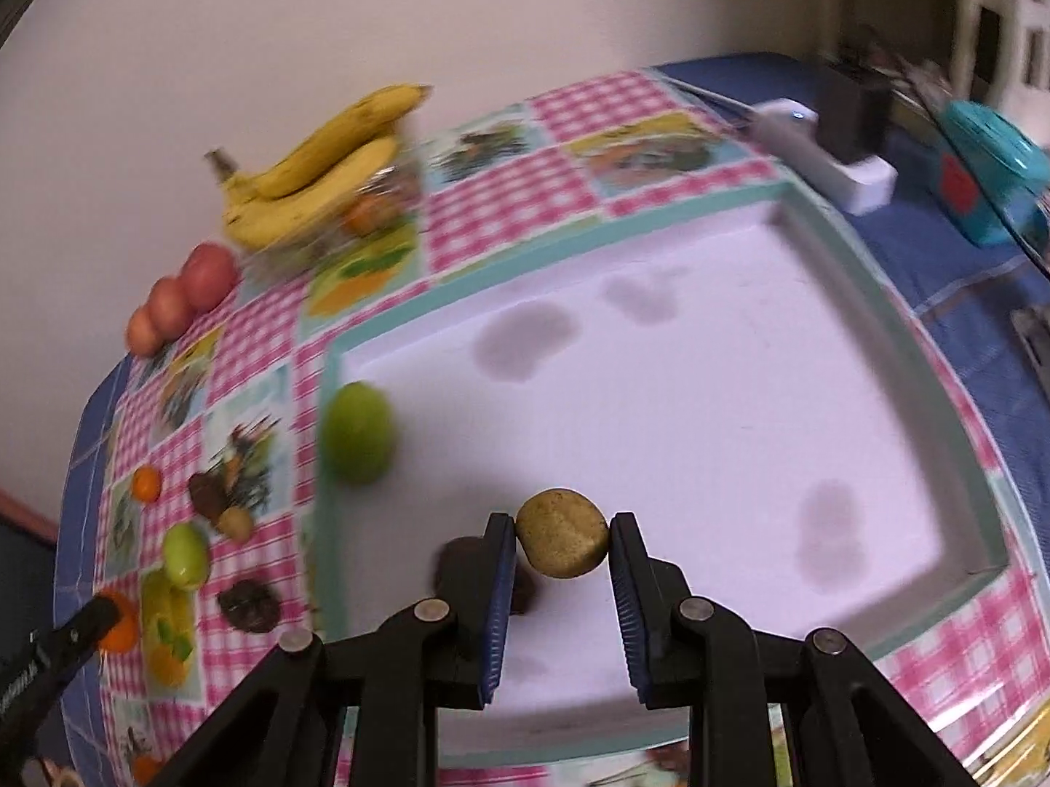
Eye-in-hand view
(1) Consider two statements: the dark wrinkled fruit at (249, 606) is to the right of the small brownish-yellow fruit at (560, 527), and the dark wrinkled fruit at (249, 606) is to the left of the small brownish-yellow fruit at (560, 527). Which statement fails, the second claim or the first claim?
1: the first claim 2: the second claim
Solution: 1
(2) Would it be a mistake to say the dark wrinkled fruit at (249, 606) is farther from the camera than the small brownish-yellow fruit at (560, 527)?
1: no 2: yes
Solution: 1
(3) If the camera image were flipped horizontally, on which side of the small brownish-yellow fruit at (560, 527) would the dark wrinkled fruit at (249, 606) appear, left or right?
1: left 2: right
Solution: 2
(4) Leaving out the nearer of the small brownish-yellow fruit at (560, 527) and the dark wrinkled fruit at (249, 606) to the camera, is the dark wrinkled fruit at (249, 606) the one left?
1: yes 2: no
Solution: 1
